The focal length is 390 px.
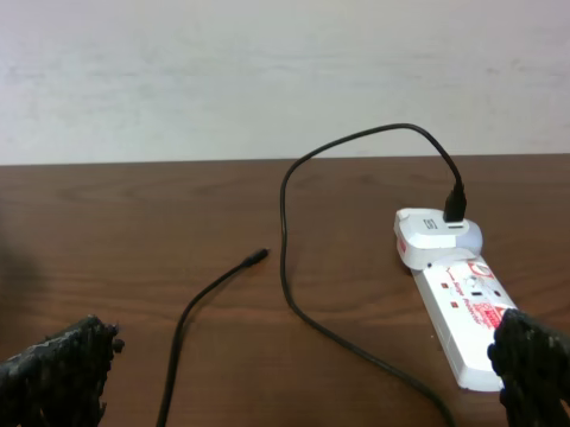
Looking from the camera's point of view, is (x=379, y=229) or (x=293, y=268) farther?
(x=379, y=229)

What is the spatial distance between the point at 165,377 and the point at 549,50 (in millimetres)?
633

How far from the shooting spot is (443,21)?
0.517m

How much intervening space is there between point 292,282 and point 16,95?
519 mm

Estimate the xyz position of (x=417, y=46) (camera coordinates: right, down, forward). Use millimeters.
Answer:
(186, -234, 534)

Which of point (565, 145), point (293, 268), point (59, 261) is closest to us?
point (293, 268)

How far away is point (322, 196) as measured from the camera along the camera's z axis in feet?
1.678

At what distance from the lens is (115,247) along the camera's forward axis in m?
0.435

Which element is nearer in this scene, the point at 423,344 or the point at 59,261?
the point at 423,344

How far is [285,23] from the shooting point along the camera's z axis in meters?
0.521

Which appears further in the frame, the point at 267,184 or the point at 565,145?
the point at 565,145

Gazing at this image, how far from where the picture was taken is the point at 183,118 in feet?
1.937

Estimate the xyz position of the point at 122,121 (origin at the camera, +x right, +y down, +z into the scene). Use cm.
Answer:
(-24.9, -14.2, 59.6)

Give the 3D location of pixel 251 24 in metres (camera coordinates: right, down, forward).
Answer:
(-0.046, -0.258, 0.523)

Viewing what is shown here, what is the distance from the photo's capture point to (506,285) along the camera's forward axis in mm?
354

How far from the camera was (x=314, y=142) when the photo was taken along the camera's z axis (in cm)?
60.9

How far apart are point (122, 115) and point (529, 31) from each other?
599 millimetres

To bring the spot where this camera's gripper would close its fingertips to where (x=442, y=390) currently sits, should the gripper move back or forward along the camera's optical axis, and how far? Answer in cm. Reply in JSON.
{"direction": "forward", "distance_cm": 17.0}

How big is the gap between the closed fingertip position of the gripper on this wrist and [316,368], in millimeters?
210

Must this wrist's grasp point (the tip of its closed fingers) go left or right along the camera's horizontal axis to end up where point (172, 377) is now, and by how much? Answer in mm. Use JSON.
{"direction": "left", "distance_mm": 85}

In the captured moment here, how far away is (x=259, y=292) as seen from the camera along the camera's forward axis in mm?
360

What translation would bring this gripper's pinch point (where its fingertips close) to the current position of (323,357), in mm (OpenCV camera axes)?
(28, 76, 199)

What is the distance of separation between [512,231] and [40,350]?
461mm

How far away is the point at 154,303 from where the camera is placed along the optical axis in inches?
13.99

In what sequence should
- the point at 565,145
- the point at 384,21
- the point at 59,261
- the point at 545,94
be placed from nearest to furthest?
the point at 59,261 → the point at 384,21 → the point at 545,94 → the point at 565,145

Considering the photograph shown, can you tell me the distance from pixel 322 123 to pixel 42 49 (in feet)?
1.354

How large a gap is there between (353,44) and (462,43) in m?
0.153
